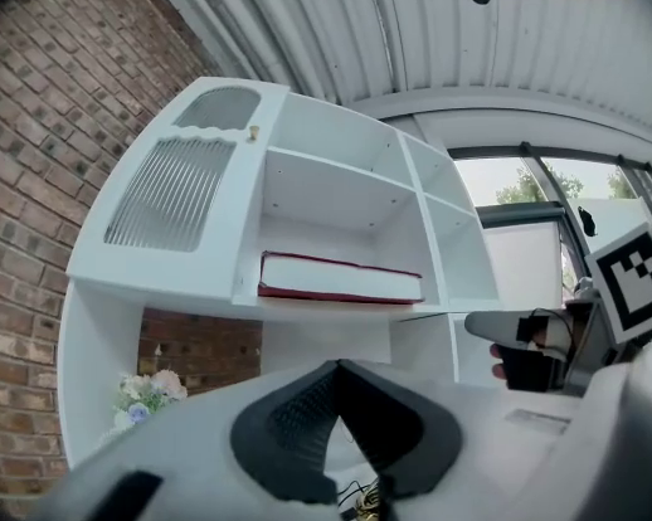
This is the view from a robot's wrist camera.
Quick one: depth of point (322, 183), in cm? 45.9 cm
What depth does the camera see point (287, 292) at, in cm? 23.9 cm
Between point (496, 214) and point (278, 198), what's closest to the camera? point (278, 198)
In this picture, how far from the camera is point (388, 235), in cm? 58.3 cm
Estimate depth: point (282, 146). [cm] 65.0 cm
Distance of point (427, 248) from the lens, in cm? 41.7 cm
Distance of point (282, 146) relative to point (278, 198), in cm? 29.4 cm
